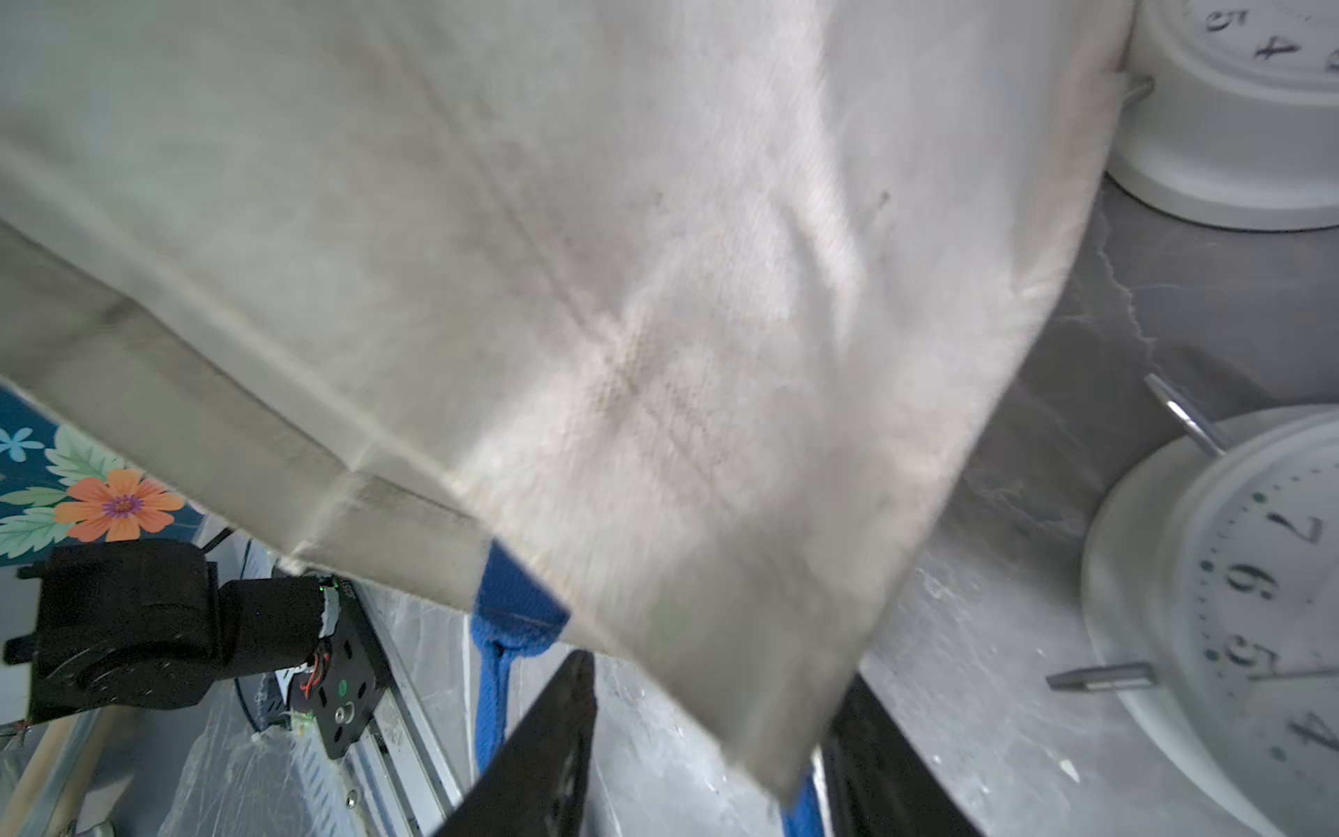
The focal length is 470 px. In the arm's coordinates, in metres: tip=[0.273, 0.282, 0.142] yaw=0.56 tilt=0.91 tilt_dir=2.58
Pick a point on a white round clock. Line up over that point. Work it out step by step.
White round clock: at (1232, 579)
Going straight down, the gripper lands at: (839, 625)
Error right in the image ≈ 0.109 m
Error up in the image ≈ 0.018 m
Image right, in the arm's axes = (cos(yaw), sin(yaw)) = (cos(0.56), sin(0.56)) = (0.847, 0.531)
Image up, in the arm's axes = (-sin(yaw), cos(yaw)) = (-0.531, 0.847)
Move = error right × image right + error up × image up = 0.109 × (0.847, 0.531) + 0.018 × (-0.531, 0.847) = (0.083, 0.073) m
Target = tip + move = (0.273, 0.282) + (0.083, 0.073) = (0.356, 0.355) m
Distance to move = √(0.083² + 0.073²) = 0.111 m
Lined up already (within 0.02 m)? 0.111 ≥ 0.02, so no
